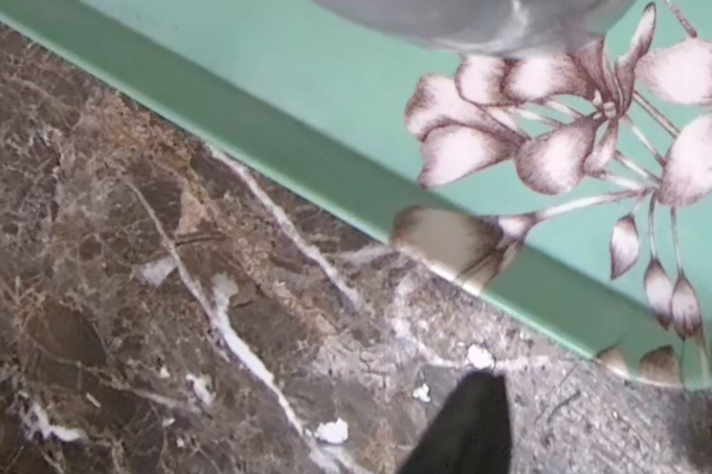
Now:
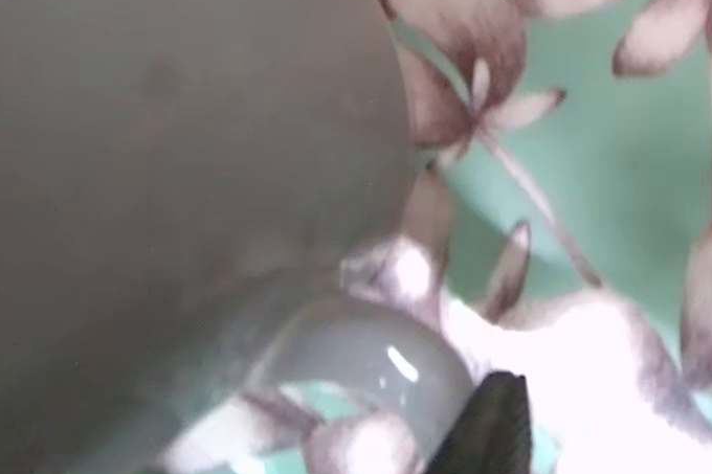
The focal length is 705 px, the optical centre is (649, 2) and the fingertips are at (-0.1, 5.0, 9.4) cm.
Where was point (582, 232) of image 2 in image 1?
[685, 6]
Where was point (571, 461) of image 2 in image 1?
[680, 143]
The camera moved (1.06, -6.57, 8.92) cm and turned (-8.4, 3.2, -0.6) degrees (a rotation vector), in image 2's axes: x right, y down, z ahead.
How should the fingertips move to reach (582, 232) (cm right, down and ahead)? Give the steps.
Same point in image 1: (685, 6)
Lens distortion: small
Without the rotation = (685, 6) rotated by (8.4, -3.2, 0.6) degrees = (646, -98)
Disparity in y = -98 - 232 = -330 px
Pixels from centre = -98 - 2 = -100 px
Depth = (focal length * move down - pixels from centre * move ahead) / disparity = (705 * (-6.57) - (-100) * 8.92) / (-330) = (-4631.85 - (-892)) / (-330) = -3739.85 / (-330) = 11.3 cm
Right of the camera ~ -1.1 cm
Down from the camera ~ 3.5 cm
From the fingertips = (right, down, depth) - fingertips = (-1.1, 3.5, 11.3) - (-0.1, 5.0, 9.4) = (-1.0, -1.5, 1.9) cm
Between the fingers? no
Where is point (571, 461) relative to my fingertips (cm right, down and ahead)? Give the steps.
Same point in image 1: (680, 143)
Lens distortion: small
Without the rotation = (680, 143) rotated by (8.4, -3.2, 0.6) degrees = (639, 38)
Disparity in y = 38 - 461 = -423 px
Pixels from centre = 38 - 2 = 36 px
Depth = (focal length * move down - pixels from centre * move ahead) / disparity = (705 * (-6.57) - 36 * 8.92) / (-423) = (-4631.85 - 321.12) / (-423) = -4952.97 / (-423) = 11.7 cm
Right of the camera ~ -1.3 cm
Down from the camera ~ 7.2 cm
From the fingertips = (right, down, depth) - fingertips = (-1.3, 7.2, 11.7) - (-0.1, 5.0, 9.4) = (-1.2, 2.2, 2.3) cm
Between the fingers? no
